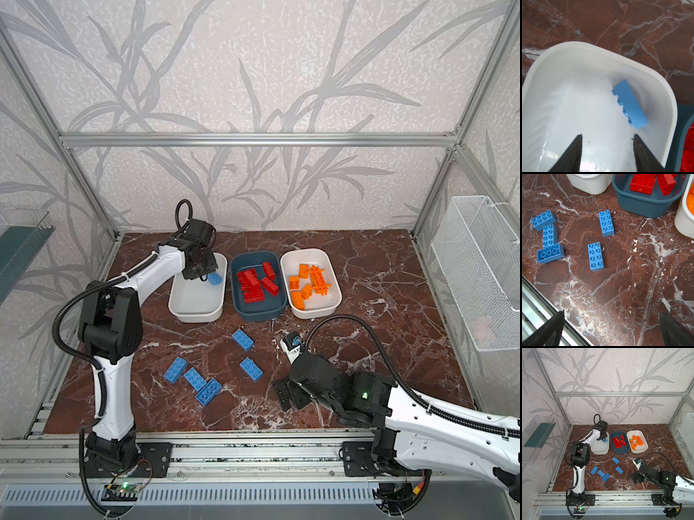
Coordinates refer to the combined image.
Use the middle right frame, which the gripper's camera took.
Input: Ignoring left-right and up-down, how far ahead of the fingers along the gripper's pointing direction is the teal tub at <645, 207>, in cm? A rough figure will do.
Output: 20
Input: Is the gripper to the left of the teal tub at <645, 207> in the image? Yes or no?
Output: Yes
